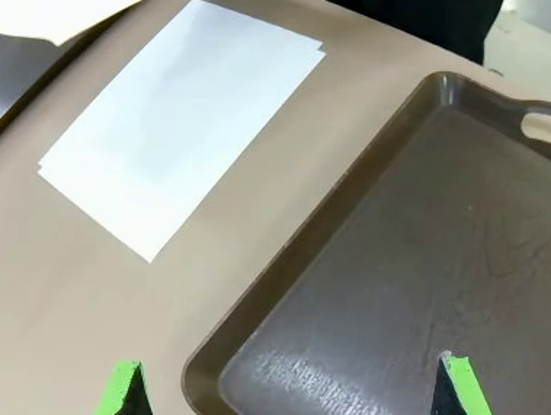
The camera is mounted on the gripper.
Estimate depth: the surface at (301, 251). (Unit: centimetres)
46.3
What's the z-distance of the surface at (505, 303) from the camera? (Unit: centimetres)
38.6
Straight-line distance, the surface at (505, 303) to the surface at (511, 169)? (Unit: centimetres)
12.3
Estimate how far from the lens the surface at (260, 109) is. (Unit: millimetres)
570
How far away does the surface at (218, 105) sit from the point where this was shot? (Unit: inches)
23.4
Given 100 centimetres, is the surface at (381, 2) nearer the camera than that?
Yes
